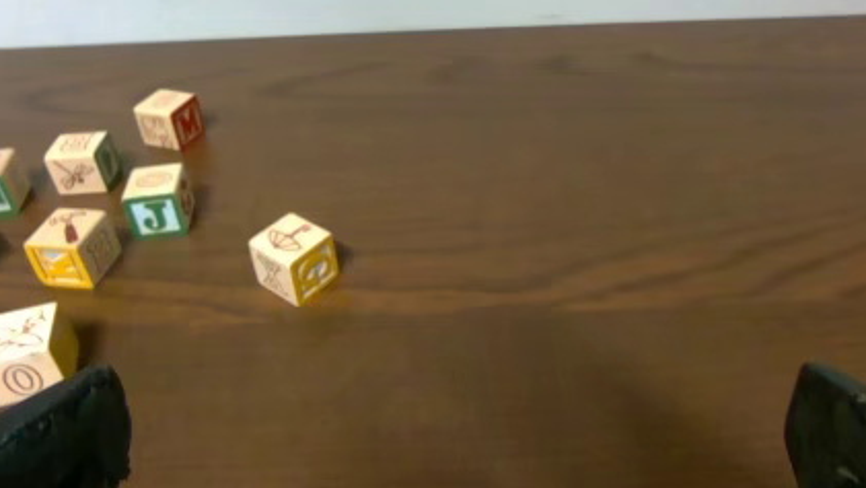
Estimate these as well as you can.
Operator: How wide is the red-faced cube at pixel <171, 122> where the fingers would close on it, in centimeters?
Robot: ~4.0 centimeters.
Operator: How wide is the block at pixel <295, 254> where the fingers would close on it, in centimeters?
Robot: ~4.3 centimeters.
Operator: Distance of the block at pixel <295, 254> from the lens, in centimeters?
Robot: ~32.5 centimeters.
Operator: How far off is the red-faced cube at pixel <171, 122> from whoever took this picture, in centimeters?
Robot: ~44.4 centimeters.
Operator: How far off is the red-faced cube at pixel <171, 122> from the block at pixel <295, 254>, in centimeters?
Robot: ~17.8 centimeters.
